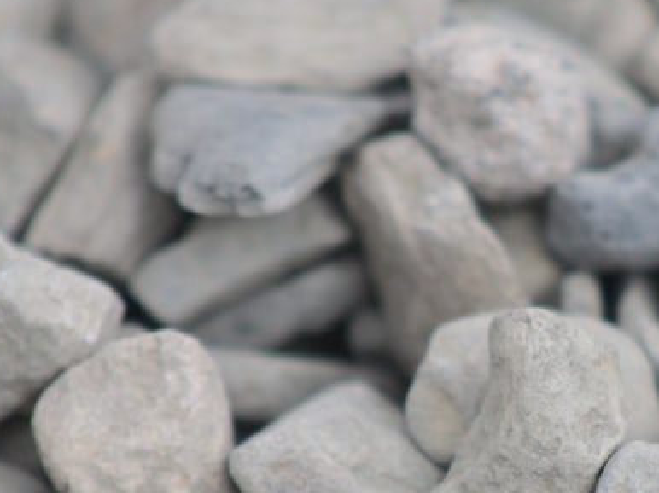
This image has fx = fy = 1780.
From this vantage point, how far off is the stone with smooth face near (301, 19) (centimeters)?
Around 27.3 cm.
